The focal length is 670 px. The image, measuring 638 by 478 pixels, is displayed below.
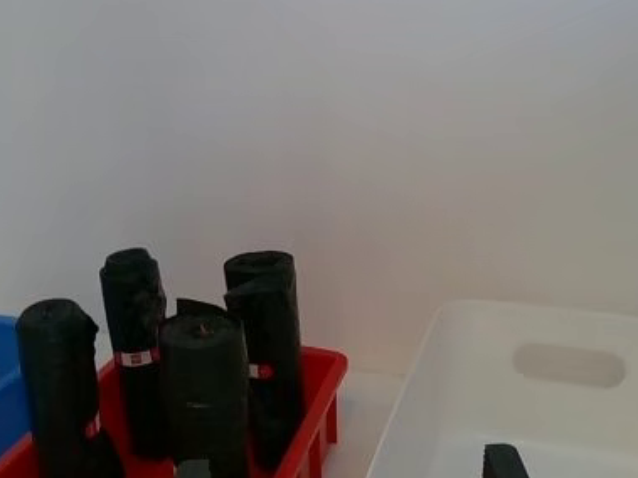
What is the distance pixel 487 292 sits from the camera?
557 millimetres

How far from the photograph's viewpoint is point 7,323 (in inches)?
22.41

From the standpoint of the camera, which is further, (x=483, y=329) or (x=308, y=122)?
(x=308, y=122)

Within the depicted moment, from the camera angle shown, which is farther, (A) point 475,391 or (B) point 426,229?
(B) point 426,229

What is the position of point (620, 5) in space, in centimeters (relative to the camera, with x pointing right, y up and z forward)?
(20.8, 16.1, 45.7)

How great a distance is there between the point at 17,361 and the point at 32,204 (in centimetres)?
17.0

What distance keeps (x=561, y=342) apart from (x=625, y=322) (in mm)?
46

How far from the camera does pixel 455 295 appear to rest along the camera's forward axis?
56.8cm

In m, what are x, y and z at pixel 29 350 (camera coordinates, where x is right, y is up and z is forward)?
(-0.157, -0.061, 0.358)

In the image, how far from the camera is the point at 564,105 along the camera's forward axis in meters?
0.489

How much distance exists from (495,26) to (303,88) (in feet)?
0.514

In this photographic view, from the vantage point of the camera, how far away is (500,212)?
0.531m

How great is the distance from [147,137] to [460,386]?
1.144 feet

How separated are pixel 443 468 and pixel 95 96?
1.430 ft

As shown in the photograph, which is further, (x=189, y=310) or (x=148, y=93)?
(x=148, y=93)

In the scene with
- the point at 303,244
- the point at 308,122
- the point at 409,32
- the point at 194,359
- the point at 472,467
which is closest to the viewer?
the point at 194,359

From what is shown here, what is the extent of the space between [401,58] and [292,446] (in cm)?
30.0

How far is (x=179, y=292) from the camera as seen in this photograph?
0.653m

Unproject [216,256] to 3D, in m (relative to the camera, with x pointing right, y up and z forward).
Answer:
(-0.096, -0.017, 0.626)

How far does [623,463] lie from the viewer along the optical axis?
46.6 centimetres

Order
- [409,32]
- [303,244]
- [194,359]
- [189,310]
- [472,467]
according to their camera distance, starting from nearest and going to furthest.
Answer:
[194,359], [189,310], [472,467], [409,32], [303,244]

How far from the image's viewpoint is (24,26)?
602 mm

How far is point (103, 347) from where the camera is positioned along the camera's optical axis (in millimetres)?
647
